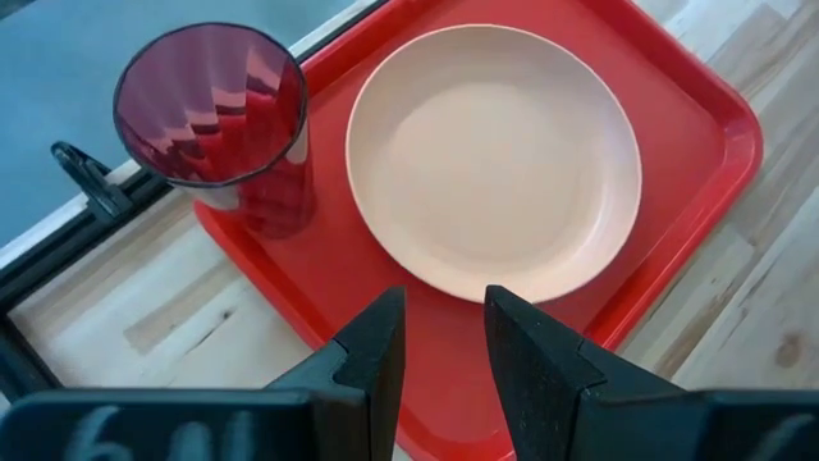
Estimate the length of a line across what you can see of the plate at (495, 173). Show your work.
Actual size ≈ 25.0 cm
Opposite edges: (347, 163), (639, 163)
Size in pixels = 639 − 347 = 292 px
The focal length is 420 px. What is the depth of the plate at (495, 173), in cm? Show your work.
Depth = focal length × actual size ÷ size in pixels = 420 × 25.0 ÷ 292 = 36.0 cm
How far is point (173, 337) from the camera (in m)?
0.318
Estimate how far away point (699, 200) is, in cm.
39.1
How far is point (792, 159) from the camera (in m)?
0.419
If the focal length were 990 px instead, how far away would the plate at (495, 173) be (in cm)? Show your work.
Depth = focal length × actual size ÷ size in pixels = 990 × 25.0 ÷ 292 = 84.8 cm
